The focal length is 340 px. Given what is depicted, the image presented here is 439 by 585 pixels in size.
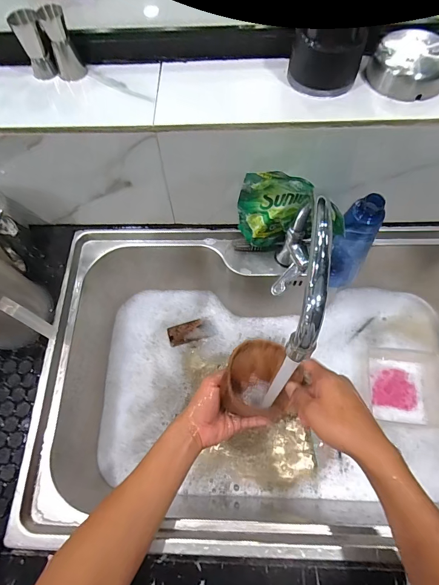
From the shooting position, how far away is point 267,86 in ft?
1.556

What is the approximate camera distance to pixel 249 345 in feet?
1.568

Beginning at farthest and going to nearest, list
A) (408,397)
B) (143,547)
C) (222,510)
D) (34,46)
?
1. (408,397)
2. (222,510)
3. (34,46)
4. (143,547)

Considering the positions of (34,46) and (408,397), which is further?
(408,397)

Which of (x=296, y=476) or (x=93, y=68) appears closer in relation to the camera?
(x=93, y=68)

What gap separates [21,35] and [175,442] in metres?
0.590

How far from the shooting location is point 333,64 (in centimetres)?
43.8

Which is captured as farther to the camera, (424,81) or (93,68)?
(93,68)

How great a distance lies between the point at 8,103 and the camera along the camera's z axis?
0.481 metres

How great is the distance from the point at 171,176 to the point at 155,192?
0.143 ft

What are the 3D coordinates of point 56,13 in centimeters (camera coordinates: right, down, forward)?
(-21.2, -36.2, 44.8)

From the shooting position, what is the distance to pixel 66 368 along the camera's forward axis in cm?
53.8

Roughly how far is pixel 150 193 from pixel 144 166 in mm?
57

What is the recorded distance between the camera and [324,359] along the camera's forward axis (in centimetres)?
68.9

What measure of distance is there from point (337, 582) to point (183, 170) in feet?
1.876

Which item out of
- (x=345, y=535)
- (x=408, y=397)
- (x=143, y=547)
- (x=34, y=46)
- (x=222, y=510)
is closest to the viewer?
(x=143, y=547)

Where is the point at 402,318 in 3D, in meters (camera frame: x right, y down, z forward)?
(0.398, 0.057, 0.756)

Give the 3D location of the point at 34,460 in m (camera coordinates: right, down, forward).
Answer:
(-0.260, 0.237, 0.471)

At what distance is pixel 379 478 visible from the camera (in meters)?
0.345

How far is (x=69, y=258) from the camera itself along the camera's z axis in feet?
1.998

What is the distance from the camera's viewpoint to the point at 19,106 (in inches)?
19.00

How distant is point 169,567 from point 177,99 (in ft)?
1.986

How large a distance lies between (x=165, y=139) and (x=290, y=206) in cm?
19.9
